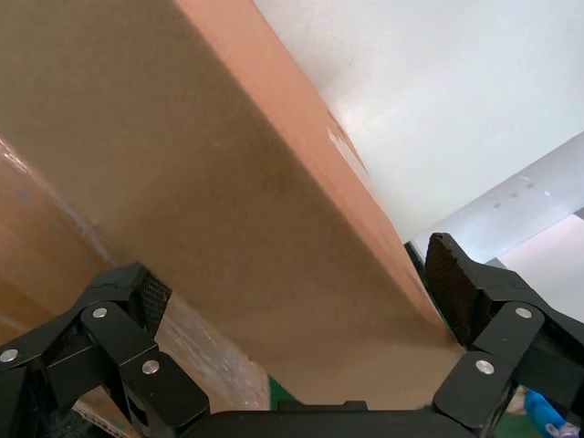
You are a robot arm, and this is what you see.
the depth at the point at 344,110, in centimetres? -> The depth is 34.7 centimetres.
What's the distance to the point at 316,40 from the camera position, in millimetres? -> Looks like 313 millimetres.
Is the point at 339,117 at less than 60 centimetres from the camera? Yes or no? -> yes
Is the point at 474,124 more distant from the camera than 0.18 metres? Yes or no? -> yes
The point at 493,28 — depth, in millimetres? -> About 331 millimetres from the camera.
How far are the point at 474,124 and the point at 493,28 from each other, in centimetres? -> Best guess: 8.0 centimetres.
